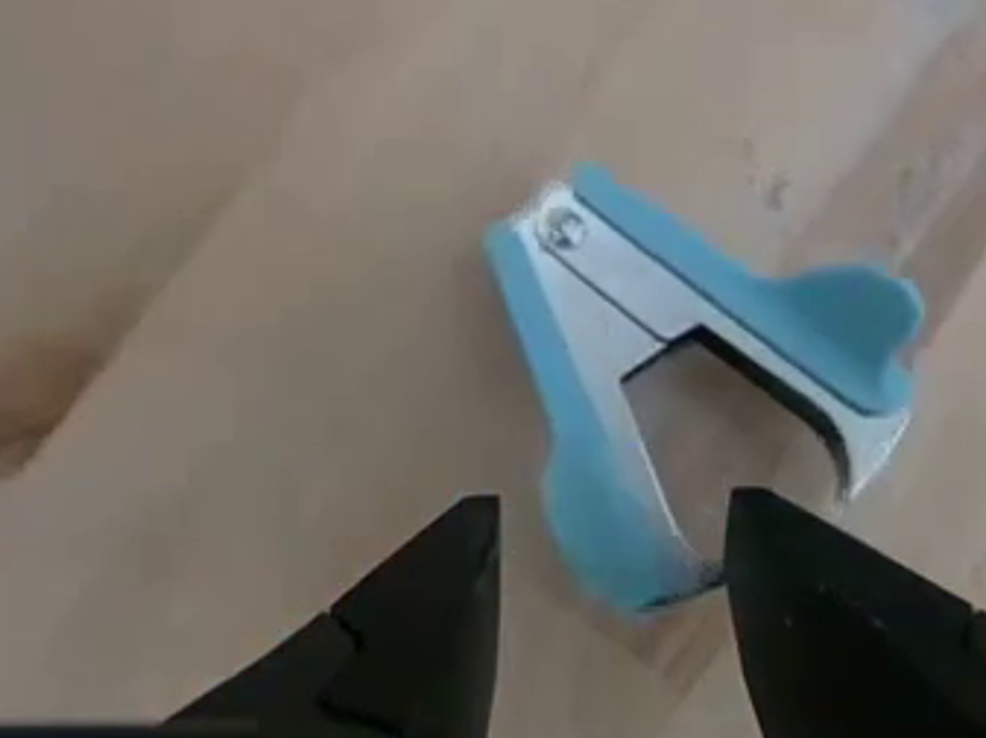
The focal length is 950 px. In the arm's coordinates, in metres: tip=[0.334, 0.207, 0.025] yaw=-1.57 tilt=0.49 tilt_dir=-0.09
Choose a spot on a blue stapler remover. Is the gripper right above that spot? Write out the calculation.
Blue stapler remover: at (604, 496)
Going straight down, the gripper lands at: (610, 529)
Gap right in the picture ~ -0.001 m
Gap up in the picture ~ 0.003 m
Picture right, in the arm's axes = (cos(yaw), sin(yaw)) = (cos(-1.57), sin(-1.57)) = (0.001, -1.000)
Picture up, in the arm's axes = (-sin(yaw), cos(yaw)) = (1.000, 0.001)
Move = gap right * picture right + gap up * picture up = -0.001 * (0.001, -1.000) + 0.003 * (1.000, 0.001) = (0.003, 0.001) m
Target = tip + move = (0.334, 0.207) + (0.003, 0.001) = (0.337, 0.208) m
Distance to move = sqrt(0.003**2 + 0.001**2) = 0.003 m
Lined up (within 0.02 m)? 0.003 < 0.02, so yes
